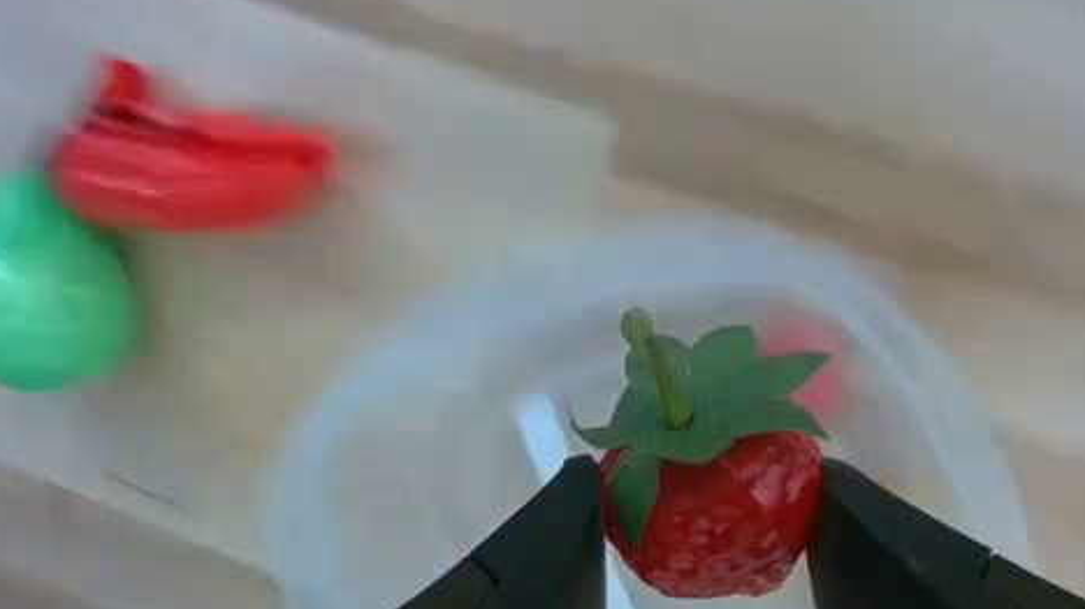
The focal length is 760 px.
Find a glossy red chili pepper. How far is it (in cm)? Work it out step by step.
Pixel: (158, 167)
Edge pixels: (73, 128), (295, 210)
Size in pixels = sqrt((295 - 73)**2 + (210 - 128)**2) = 237 px
Real size ~ 6.4 cm
Depth = focal length * real size / size in pixels = 760 * 6.4 / 237 = 20.5 cm
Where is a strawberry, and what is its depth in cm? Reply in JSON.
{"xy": [710, 466], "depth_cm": 9.2}
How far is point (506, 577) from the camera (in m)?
0.069
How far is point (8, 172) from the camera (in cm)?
23.0
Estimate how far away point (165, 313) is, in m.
0.232
